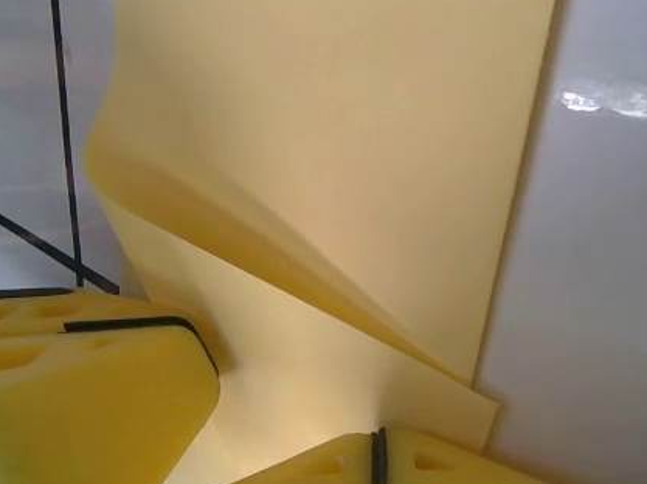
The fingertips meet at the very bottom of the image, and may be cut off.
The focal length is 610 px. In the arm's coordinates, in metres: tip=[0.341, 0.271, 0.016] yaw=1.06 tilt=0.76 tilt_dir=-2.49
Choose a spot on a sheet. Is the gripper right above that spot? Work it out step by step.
Sheet: at (337, 62)
Spot straight below the gripper: (399, 453)
Offset right in the image: about -0.008 m
Offset up in the image: about 0.060 m
Image right, in the arm's axes = (cos(yaw), sin(yaw)) = (cos(1.06), sin(1.06)) = (0.489, 0.872)
Image up, in the arm's axes = (-sin(yaw), cos(yaw)) = (-0.872, 0.489)
Move = offset right * image right + offset up * image up = -0.008 * (0.489, 0.872) + 0.060 * (-0.872, 0.489) = (-0.056, 0.022) m
New position = tip + move = (0.341, 0.271) + (-0.056, 0.022) = (0.285, 0.293) m
Distance to move = sqrt((-0.056)^2 + 0.022^2) = 0.060 m
Lined up (within 0.02 m)? 0.060 >= 0.02, so no
